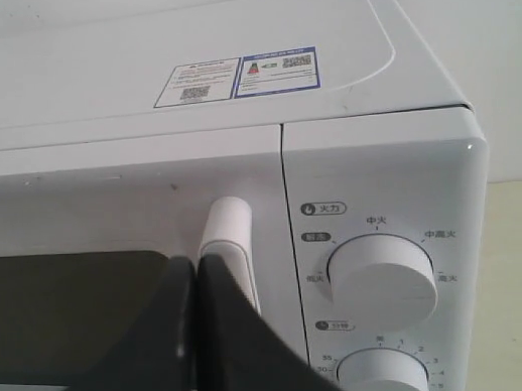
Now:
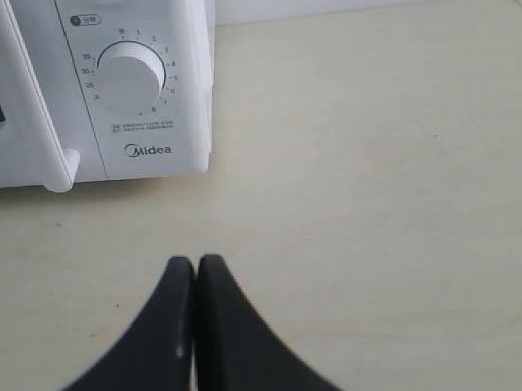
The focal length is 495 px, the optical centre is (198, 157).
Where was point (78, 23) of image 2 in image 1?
[325, 328]
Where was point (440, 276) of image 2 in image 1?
out of view
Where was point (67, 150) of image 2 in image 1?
out of view
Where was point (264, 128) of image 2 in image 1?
[498, 375]
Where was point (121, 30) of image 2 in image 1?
[379, 338]
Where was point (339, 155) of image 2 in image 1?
out of view
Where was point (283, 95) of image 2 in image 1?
[507, 316]
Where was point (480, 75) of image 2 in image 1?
out of view
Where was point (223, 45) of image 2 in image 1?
hidden
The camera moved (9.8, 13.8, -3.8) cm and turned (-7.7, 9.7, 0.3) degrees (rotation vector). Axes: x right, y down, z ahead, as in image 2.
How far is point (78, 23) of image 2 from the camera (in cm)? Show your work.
Match in image 1: (325, 328)
Lens distortion: small
Without the rotation = (325, 328) rotated by (7.7, -9.7, -0.3) degrees = (236, 252)
Parallax in y = 252 − 23 = 229 px
Pixels from centre = 252 − 157 = 95 px
Depth = (focal length × move down − pixels from centre × move ahead) / parallax = (495 × 13.8 − 95 × (-3.8)) / 229 = (6831 − (-361)) / 229 = 7192 / 229 = 31.4 cm
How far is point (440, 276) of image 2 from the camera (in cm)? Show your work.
Match in image 1: out of view, so can't triangulate
Estimated depth ≈ 31.4 cm
